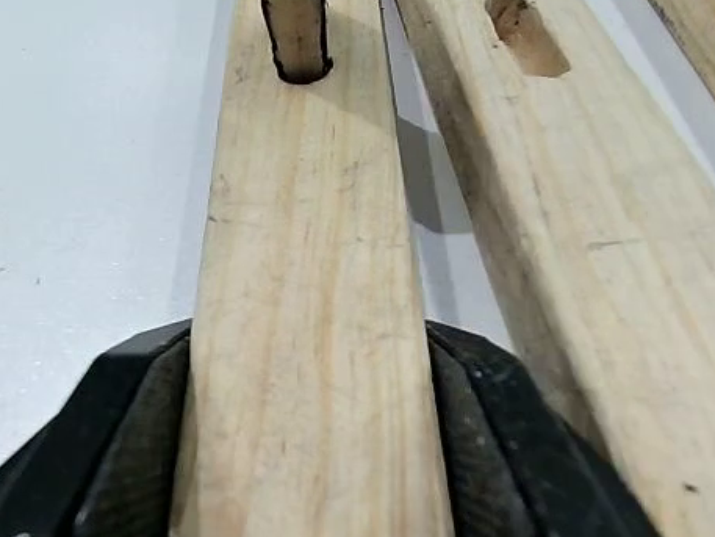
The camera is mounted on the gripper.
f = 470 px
> Which is further into the scene, the point at [404, 448] or the point at [545, 177]?
The point at [545, 177]
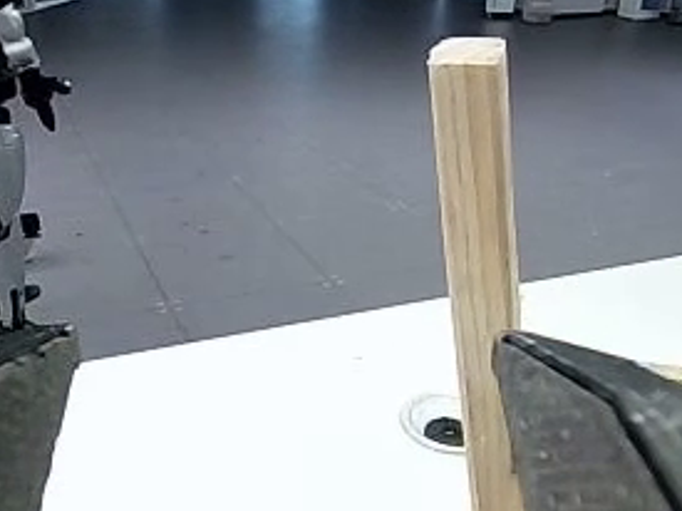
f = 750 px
> Which is further into the scene, the point at [527, 422] or the point at [18, 281]?
The point at [18, 281]
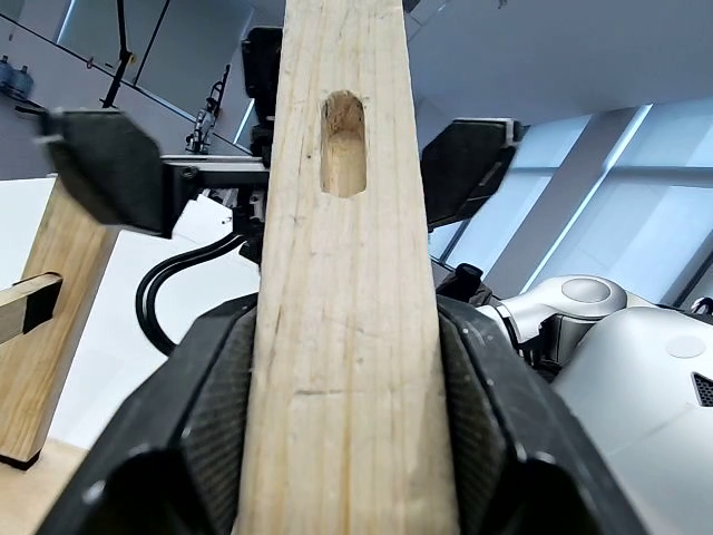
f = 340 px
> Which is further into the scene, the point at [400, 77] or the point at [321, 493]?
The point at [400, 77]
